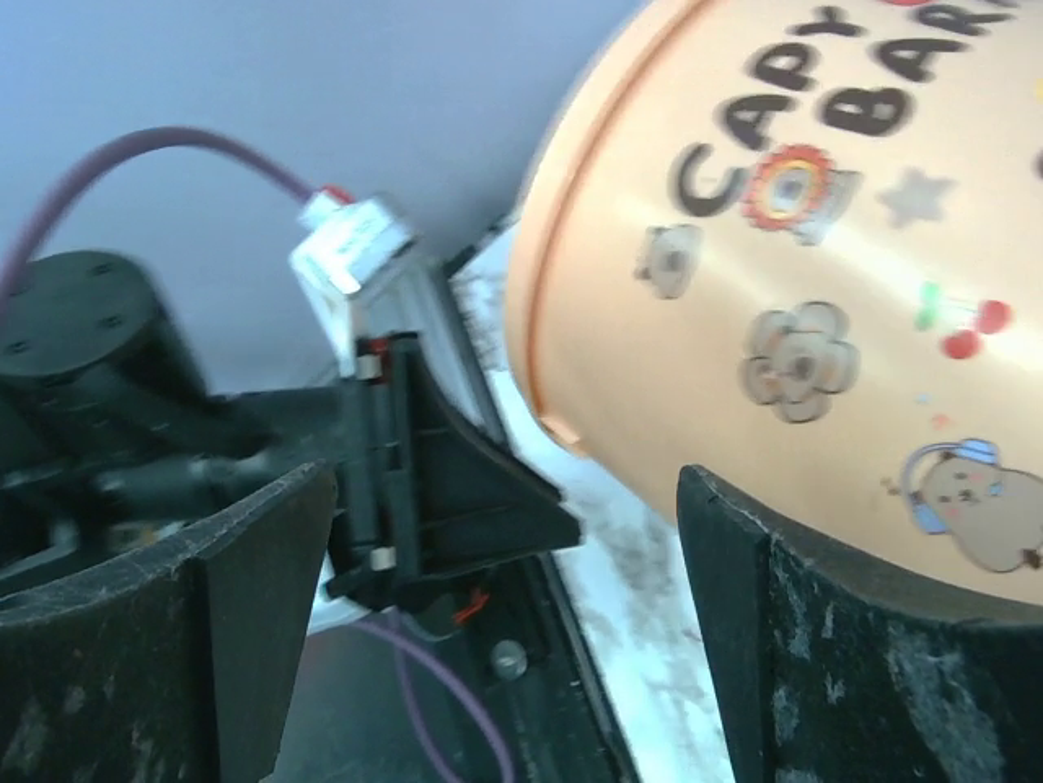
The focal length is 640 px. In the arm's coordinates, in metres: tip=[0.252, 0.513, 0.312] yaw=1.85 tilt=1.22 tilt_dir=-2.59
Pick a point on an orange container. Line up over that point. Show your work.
Orange container: at (776, 281)
Going straight down, the gripper lands at: (812, 527)
Error right in the image ≈ 0.056 m (measured parallel to the ground, though from here the point appears left of the landing spot)
Error up in the image ≈ 0.050 m
Image right, in the arm's axes = (cos(yaw), sin(yaw)) = (cos(1.85), sin(1.85)) = (-0.276, 0.961)
Image up, in the arm's axes = (-sin(yaw), cos(yaw)) = (-0.961, -0.276)
Move = error right * image right + error up * image up = 0.056 * (-0.276, 0.961) + 0.050 * (-0.961, -0.276) = (-0.064, 0.040) m
Target = tip + move = (0.252, 0.513) + (-0.064, 0.040) = (0.188, 0.553) m
Distance to move = sqrt((-0.064)^2 + 0.040^2) = 0.075 m
Lined up before the move (within 0.02 m)? 0.075 >= 0.02, so no
